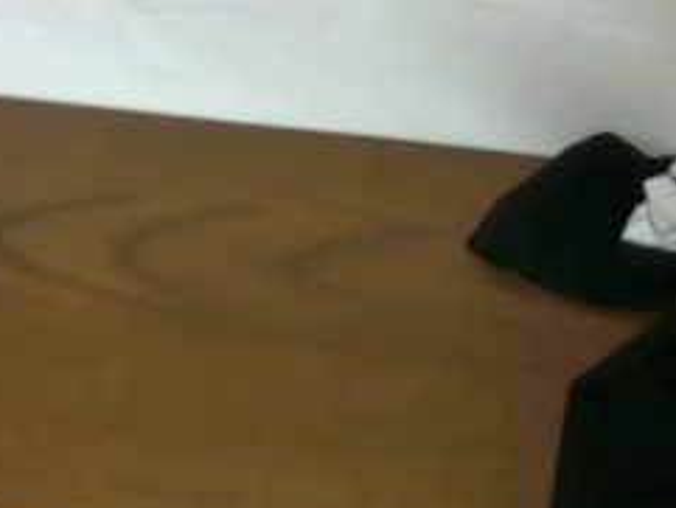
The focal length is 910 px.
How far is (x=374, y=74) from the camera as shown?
1.920 ft

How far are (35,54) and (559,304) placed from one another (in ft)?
1.246

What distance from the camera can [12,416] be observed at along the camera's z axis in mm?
582

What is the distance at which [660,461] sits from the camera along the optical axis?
0.491 metres

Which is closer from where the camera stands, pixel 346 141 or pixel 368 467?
pixel 368 467

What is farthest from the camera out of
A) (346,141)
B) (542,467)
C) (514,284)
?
(346,141)

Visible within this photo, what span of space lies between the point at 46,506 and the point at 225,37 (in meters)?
0.295

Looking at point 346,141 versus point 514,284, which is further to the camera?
point 346,141

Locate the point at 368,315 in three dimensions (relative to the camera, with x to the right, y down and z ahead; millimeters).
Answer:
(22, 39, 587)

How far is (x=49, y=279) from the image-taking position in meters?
0.624

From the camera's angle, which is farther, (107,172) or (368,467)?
(107,172)

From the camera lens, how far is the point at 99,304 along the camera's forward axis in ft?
2.006

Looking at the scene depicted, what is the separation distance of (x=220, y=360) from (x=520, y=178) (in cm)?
23.3

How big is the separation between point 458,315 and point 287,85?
18.9 cm

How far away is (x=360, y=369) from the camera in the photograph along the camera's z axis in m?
0.570

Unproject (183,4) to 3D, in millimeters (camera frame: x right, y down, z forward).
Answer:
(-87, -147, 564)

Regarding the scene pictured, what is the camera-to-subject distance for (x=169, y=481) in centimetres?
55.3

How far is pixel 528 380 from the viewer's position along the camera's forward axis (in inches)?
21.81

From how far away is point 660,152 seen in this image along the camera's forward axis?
1.945 ft

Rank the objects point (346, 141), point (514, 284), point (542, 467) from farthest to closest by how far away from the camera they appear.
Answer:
point (346, 141), point (514, 284), point (542, 467)

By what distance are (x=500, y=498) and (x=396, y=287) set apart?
15.1 cm

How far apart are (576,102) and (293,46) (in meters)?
0.180

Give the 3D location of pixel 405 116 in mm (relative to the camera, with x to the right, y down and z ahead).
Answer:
(47, -92, 619)
